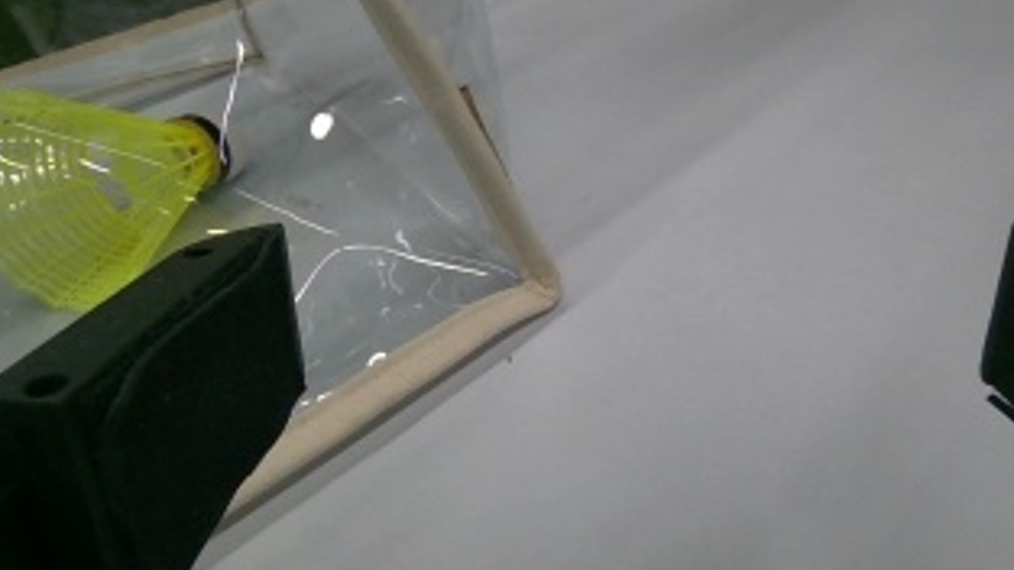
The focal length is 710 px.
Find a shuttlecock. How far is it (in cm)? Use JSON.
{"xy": [76, 176], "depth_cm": 21.6}
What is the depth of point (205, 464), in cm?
6.8
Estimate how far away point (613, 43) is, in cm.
32.9
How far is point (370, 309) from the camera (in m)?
0.200
